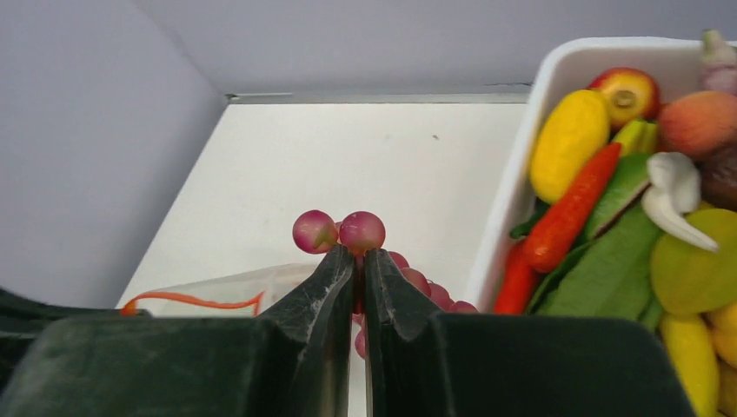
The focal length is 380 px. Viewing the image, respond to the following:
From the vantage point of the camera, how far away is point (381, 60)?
2.169 ft

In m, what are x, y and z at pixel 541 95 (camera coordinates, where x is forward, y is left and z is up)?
(0.405, -0.191, 0.120)

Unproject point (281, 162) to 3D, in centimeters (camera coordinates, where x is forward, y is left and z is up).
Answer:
(72.4, 16.3, 8.6)

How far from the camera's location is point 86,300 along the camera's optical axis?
2.324 ft

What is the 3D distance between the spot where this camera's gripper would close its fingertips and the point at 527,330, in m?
0.12

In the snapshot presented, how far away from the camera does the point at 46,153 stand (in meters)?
0.63

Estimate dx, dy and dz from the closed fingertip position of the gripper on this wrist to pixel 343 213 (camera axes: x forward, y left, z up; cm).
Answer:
(46.5, 3.3, 0.8)

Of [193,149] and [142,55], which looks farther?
[193,149]

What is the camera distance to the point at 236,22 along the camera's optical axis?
68.3 centimetres

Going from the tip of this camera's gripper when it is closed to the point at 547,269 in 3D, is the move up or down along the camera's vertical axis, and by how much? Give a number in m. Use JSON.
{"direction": "down", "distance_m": 0.041}

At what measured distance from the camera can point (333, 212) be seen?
622 mm

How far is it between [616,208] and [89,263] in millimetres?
845

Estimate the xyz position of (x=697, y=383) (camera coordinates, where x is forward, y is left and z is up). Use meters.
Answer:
(0.294, -0.263, -0.140)

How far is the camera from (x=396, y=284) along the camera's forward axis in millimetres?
100

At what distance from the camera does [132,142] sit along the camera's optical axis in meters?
0.75

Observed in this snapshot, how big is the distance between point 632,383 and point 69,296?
2.878ft

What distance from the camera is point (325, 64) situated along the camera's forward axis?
714 mm

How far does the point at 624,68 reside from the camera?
39.1 cm

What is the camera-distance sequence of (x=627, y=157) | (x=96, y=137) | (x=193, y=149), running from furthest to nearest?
(x=193, y=149), (x=96, y=137), (x=627, y=157)

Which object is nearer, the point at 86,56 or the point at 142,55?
the point at 86,56

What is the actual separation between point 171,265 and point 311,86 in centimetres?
45.1

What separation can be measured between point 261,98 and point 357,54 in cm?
29.3

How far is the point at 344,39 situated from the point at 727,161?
53.5 cm

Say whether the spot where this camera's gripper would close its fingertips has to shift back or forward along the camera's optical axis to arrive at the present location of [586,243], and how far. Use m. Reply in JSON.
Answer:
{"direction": "forward", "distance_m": 0.197}

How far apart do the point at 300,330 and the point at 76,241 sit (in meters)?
0.81

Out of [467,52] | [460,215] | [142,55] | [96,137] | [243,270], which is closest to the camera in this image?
[460,215]
